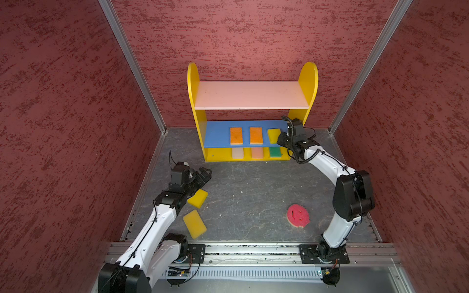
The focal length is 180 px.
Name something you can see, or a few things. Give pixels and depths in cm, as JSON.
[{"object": "pink round smiley sponge", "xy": [297, 215], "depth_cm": 82.9}, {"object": "large yellow sponge front", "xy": [196, 226], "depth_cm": 81.0}, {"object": "salmon pink sponge", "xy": [257, 152], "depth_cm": 107.0}, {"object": "cream white sponge", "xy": [238, 152], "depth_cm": 106.0}, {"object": "aluminium front rail", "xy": [270, 255], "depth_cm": 76.2}]
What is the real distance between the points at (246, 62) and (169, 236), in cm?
86.0
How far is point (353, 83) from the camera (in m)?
1.009
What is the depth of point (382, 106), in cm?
84.5
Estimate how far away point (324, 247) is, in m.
0.659
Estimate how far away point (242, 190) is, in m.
0.943
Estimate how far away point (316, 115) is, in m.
1.191
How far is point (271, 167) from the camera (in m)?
1.043
